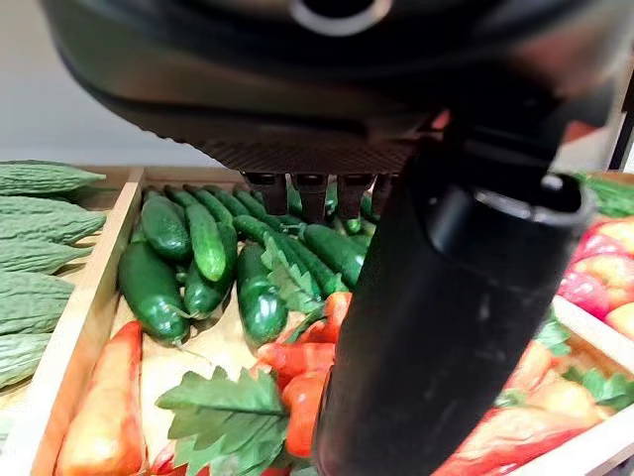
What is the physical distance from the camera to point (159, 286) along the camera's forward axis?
304mm

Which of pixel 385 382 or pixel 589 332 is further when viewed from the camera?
pixel 589 332

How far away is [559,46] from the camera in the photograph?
0.04 metres

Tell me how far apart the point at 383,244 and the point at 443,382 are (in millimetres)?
31

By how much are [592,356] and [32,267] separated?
20.68 inches

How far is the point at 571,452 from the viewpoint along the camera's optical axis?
0.519ft

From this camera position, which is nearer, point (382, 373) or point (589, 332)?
point (382, 373)

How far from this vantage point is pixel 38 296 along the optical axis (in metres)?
0.27

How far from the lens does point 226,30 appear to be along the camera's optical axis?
4.0 cm

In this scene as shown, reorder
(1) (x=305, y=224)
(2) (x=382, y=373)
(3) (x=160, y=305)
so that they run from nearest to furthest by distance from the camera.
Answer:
(2) (x=382, y=373) → (3) (x=160, y=305) → (1) (x=305, y=224)

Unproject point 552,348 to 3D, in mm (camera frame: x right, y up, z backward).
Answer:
(176, -78, -242)

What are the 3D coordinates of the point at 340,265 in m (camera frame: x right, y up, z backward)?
(0.009, -0.017, -0.350)

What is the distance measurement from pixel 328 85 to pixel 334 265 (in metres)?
0.31

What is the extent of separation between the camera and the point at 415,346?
0.06 metres

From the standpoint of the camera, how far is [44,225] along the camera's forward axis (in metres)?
0.34

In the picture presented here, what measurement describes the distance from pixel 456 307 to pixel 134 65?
0.216 ft

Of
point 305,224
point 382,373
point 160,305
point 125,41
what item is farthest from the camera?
point 305,224

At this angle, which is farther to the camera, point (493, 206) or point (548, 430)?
point (548, 430)

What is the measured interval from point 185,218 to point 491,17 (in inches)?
15.57

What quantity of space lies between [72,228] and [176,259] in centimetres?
13.8

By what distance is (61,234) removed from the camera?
347mm

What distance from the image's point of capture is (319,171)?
0.293ft

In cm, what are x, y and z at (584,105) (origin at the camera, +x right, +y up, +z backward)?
(4.0, 2.3, -4.8)
